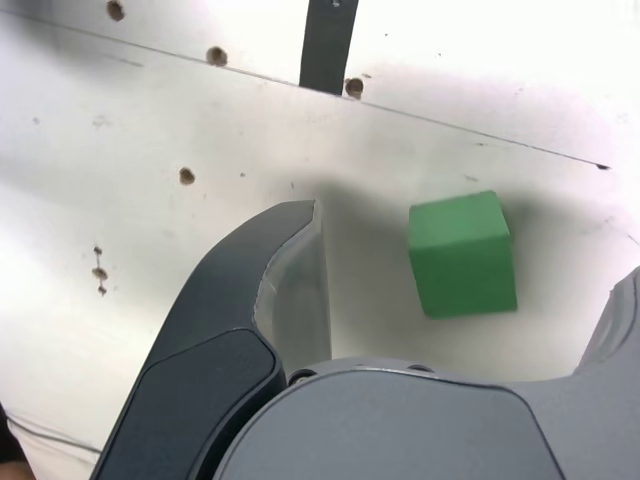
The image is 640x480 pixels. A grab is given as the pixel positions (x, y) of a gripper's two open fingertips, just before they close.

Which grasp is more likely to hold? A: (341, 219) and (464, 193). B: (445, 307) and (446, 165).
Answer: B

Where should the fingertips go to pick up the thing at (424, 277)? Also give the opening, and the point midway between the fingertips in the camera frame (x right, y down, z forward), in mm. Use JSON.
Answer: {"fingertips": [[395, 253], [529, 231]], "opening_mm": 62, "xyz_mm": [68, 1, 188]}

